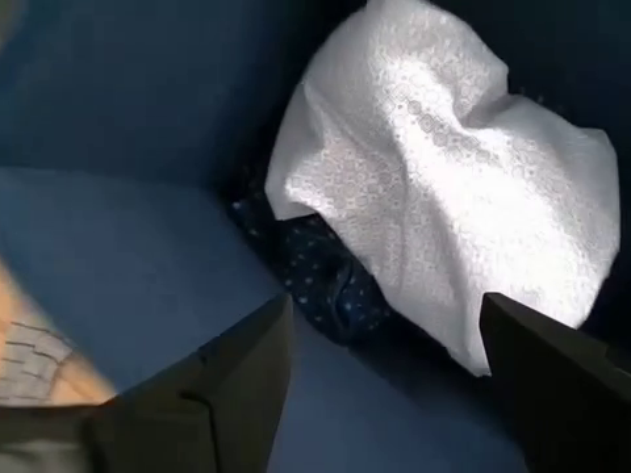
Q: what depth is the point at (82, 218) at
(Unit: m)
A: 0.210m.
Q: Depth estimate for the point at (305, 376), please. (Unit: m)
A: 0.229m.
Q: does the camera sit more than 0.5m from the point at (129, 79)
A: No.
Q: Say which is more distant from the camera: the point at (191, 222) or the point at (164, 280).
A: The point at (191, 222).
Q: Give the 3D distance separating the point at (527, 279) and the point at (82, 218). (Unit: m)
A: 0.233m.
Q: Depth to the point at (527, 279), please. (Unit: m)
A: 0.230m.
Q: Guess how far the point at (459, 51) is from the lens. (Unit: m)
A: 0.235m.
